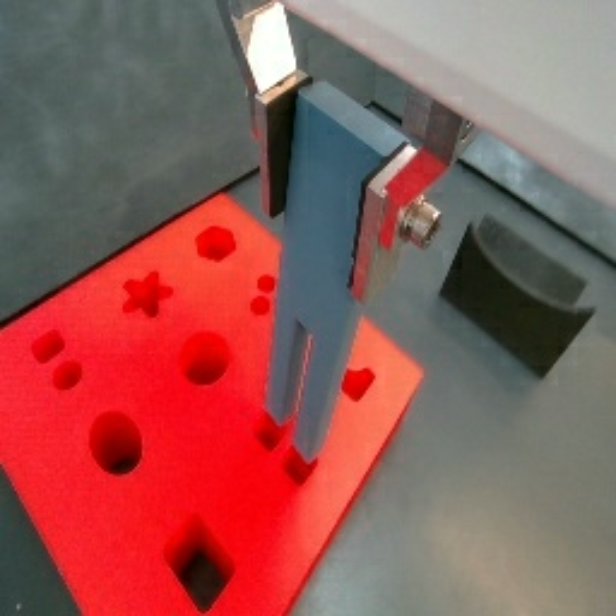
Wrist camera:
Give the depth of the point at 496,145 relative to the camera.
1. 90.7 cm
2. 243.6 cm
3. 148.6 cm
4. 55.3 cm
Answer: 4.
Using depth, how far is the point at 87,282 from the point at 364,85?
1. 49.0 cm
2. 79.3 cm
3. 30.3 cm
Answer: 1.
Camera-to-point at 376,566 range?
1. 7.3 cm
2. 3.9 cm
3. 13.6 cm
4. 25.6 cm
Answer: 4.
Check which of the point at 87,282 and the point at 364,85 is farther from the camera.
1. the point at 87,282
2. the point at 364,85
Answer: 2.
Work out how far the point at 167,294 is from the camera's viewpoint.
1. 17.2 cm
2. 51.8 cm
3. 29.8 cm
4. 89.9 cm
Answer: 3.
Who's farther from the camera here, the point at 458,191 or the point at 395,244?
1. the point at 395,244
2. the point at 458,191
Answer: 2.
